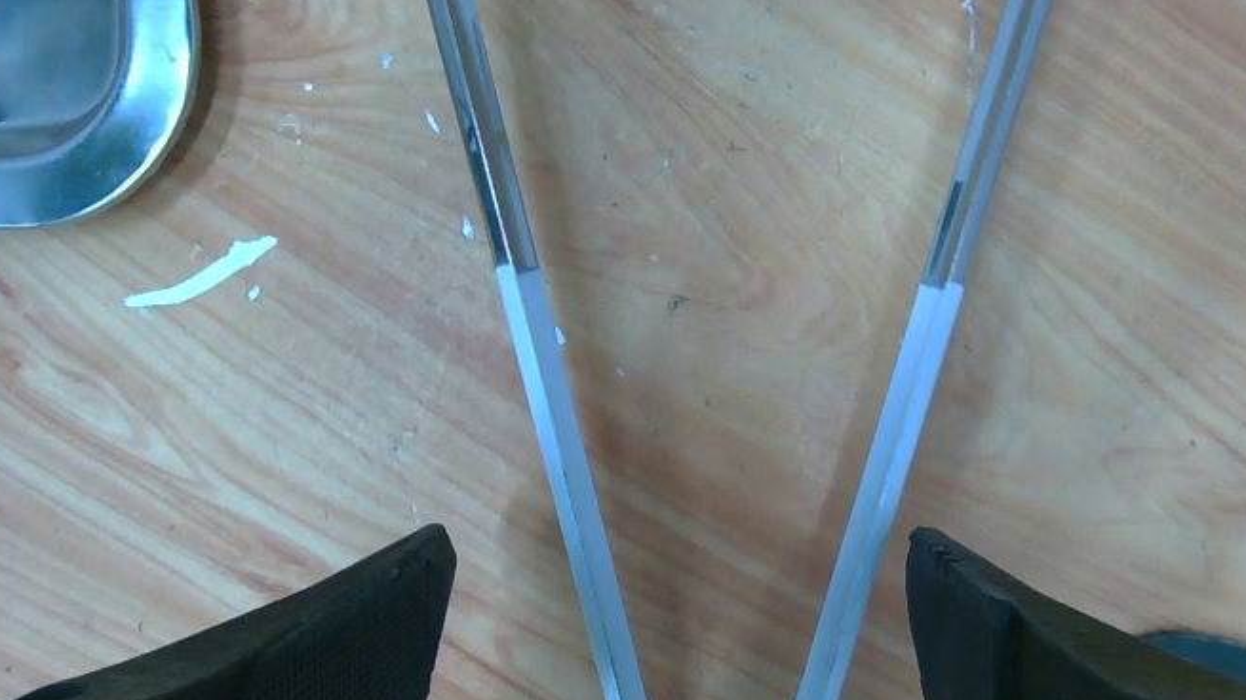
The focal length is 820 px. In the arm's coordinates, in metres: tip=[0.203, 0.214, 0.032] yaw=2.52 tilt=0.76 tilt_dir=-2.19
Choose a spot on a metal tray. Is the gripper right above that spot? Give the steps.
Metal tray: pixel (52, 73)
Where the gripper would land: (685, 527)
Gap right in the picture: about -0.122 m
Gap up in the picture: about 0.090 m
Picture right, in the arm's axes = (cos(yaw), sin(yaw)) = (cos(2.52), sin(2.52)) = (-0.813, 0.582)
Picture up, in the arm's axes = (-sin(yaw), cos(yaw)) = (-0.582, -0.813)
Move = gap right * picture right + gap up * picture up = -0.122 * (-0.813, 0.582) + 0.090 * (-0.582, -0.813) = (0.047, -0.144) m
Target = tip + move = (0.203, 0.214) + (0.047, -0.144) = (0.250, 0.070) m
Length of the move = sqrt(0.047^2 + (-0.144)^2) = 0.151 m
Lined up (within 0.02 m)? 0.151 >= 0.02, so no
